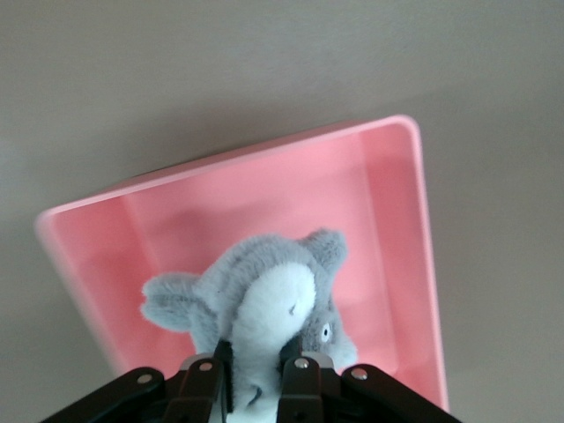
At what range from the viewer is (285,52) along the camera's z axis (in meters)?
0.275

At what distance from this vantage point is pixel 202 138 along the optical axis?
0.960 feet

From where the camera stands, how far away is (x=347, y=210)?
322 millimetres

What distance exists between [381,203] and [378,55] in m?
0.123

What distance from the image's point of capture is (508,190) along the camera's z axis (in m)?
0.331

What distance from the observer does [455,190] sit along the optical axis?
32.6 centimetres

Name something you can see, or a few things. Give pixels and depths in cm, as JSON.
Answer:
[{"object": "toy", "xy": [264, 309], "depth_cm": 13.1}]

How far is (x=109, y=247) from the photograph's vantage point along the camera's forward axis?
274 mm

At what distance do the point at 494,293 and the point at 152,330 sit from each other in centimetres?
35.7

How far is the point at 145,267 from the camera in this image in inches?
12.66

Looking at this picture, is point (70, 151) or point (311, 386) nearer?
point (311, 386)

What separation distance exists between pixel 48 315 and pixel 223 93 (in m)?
0.279

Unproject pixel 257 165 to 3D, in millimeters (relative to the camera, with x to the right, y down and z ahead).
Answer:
(-23, -42, 303)

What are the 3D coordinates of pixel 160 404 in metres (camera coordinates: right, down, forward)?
(-0.039, 0.060, 0.106)

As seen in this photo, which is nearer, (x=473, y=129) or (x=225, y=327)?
(x=225, y=327)

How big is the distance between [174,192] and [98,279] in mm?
95

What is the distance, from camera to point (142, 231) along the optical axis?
317 mm

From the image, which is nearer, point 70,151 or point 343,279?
point 70,151
